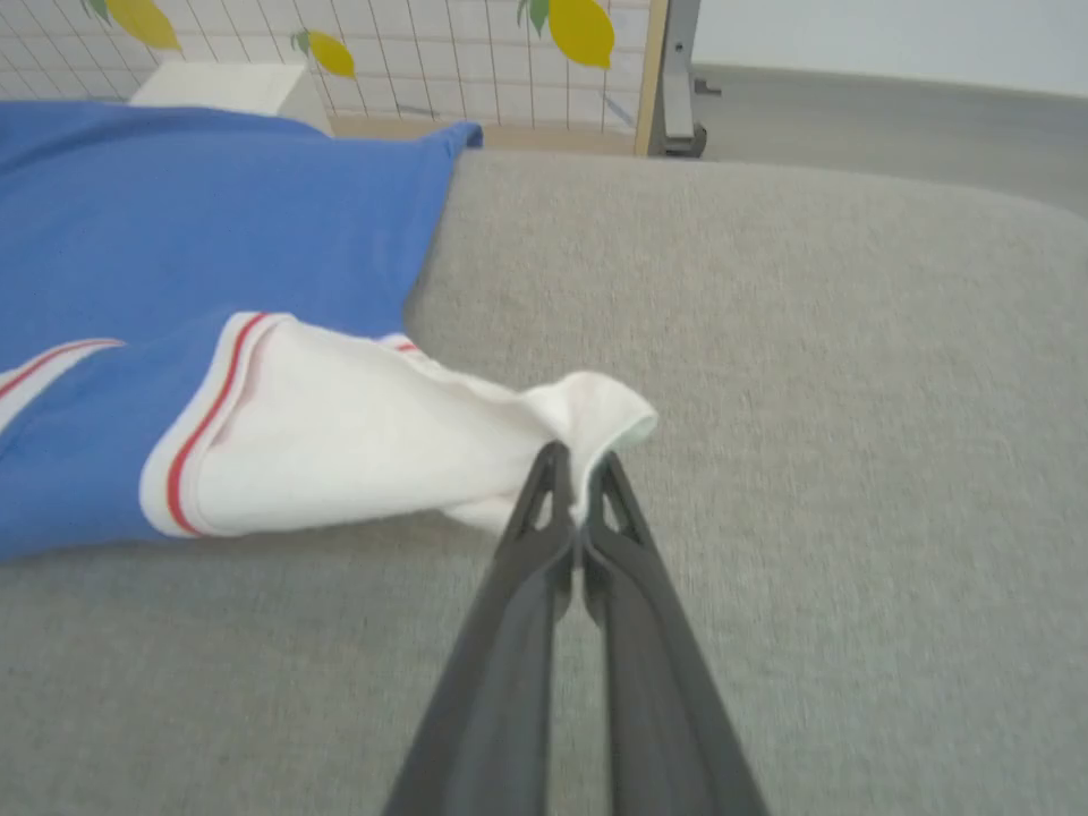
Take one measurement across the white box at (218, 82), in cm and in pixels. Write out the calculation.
Real size ≈ 23.6 cm
Edge pixels: (152, 73), (319, 98)
Size in pixels = √((319 - 152)² + (98 - 73)²) = 169 px
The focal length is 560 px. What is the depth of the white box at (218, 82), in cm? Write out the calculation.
Depth = focal length × real size / size in pixels = 560 × 23.6 / 169 = 78.2 cm
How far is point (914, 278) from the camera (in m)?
0.268
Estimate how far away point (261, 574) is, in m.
0.184
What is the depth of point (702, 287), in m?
0.257
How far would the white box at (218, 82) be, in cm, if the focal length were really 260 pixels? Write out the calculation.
Depth = focal length × real size / size in pixels = 260 × 23.6 / 169 = 36.3 cm
